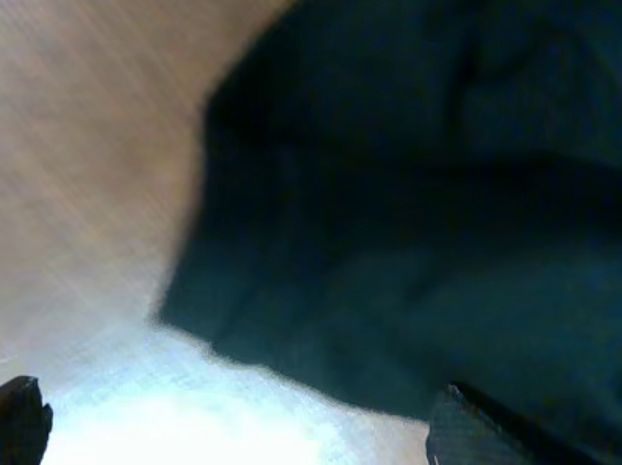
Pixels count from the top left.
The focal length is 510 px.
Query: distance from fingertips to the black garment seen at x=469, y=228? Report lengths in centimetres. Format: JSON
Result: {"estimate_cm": 7.9}
